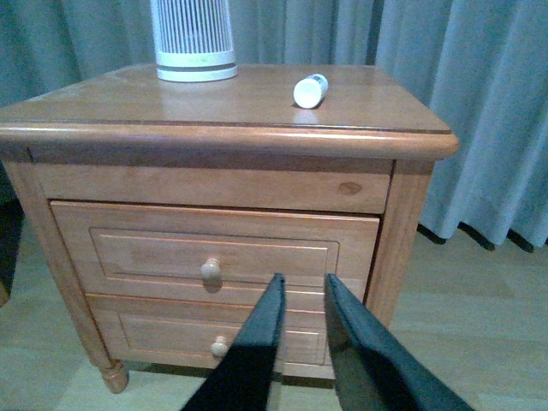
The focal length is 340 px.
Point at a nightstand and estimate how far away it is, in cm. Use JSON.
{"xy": [215, 183], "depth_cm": 35.7}
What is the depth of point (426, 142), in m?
0.305
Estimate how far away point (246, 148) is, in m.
0.321
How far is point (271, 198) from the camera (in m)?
0.361
